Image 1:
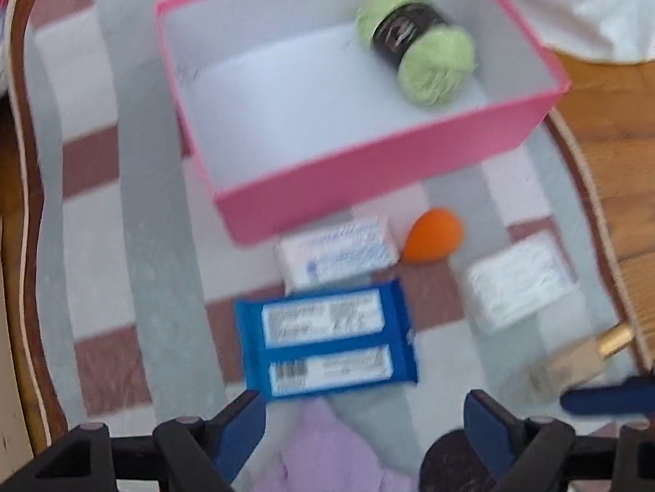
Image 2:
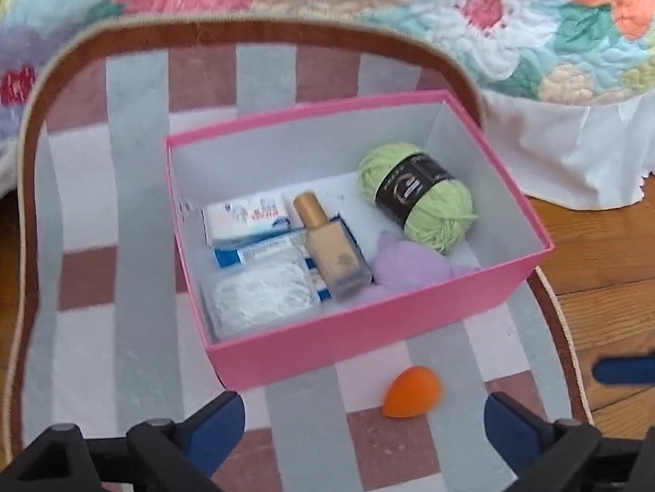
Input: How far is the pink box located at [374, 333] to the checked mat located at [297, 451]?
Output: 0.116 m
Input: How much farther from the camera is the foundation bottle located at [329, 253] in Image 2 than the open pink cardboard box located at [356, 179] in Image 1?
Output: 0.070 m
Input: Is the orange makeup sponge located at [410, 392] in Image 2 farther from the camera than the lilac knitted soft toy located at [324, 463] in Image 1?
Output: Yes
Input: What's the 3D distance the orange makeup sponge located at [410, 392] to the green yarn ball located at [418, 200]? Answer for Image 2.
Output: 0.173 m
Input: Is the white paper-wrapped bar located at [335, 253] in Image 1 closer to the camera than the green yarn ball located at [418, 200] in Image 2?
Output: Yes
